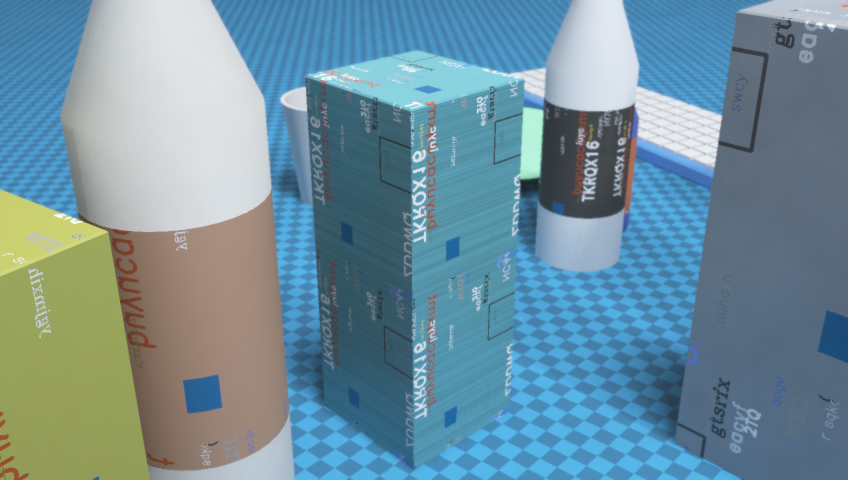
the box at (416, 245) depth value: 0.389m.
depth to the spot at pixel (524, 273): 0.624m.
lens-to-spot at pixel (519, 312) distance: 0.576m.
